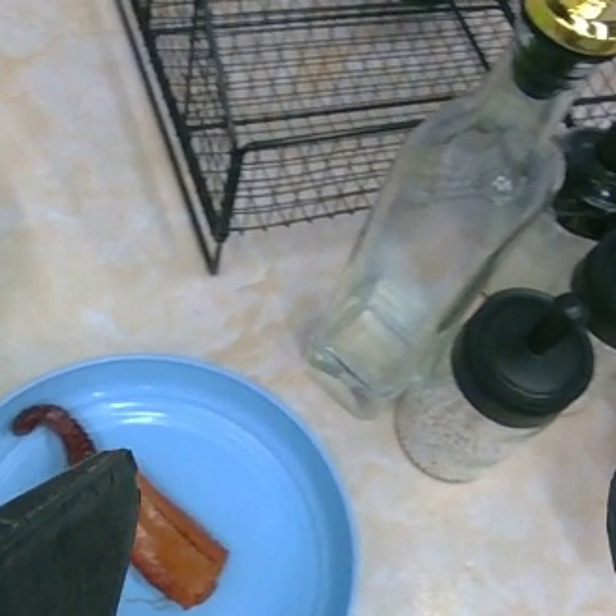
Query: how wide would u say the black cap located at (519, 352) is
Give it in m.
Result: roughly 0.064 metres
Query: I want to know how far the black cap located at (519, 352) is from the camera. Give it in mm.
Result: roughly 359 millimetres
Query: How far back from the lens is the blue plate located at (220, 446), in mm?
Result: roughly 417 millimetres
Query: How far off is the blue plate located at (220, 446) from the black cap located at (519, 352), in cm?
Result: roughly 16.1 centimetres
